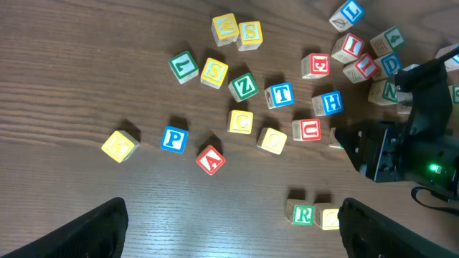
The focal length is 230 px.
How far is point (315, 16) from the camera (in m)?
0.369
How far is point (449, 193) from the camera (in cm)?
20.4
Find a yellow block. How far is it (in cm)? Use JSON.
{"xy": [241, 117], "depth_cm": 31.9}
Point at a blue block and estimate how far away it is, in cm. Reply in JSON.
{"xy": [174, 136], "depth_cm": 30.7}
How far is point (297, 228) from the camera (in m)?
0.362
